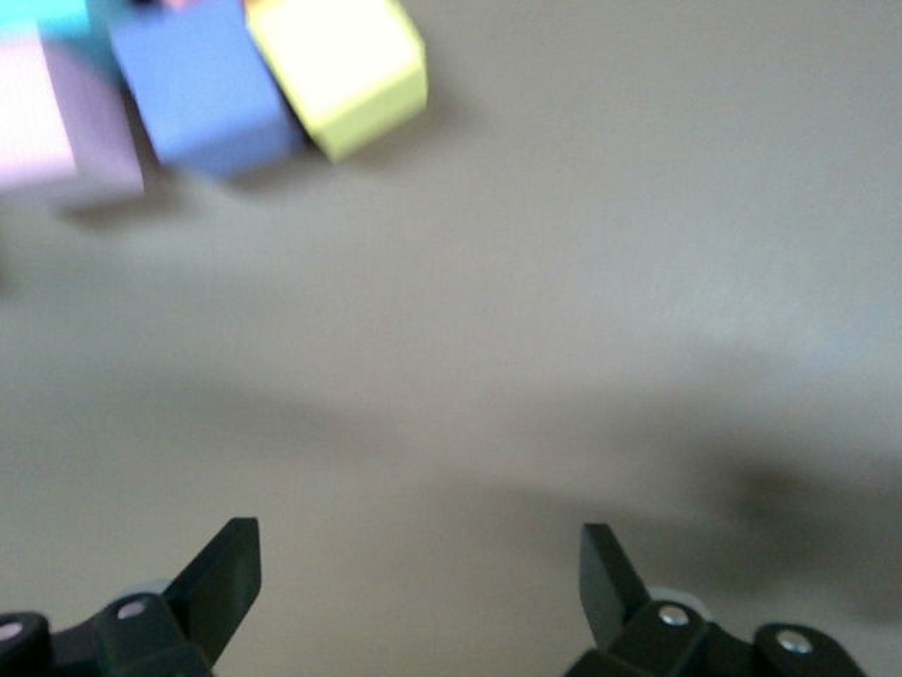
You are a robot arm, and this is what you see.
Prompt: In photo terms, if a rope tied to the purple cube at pixel (202, 90) is pulled leftwards, does the purple cube at pixel (202, 90) move away from the centre or toward the centre? Format: JSON
Response: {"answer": "away from the centre"}

Prompt: Would moving the gripper rightward in the image take it from the purple cube at pixel (202, 90) toward the yellow cube at pixel (343, 64)? Format: JSON
Response: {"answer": "yes"}

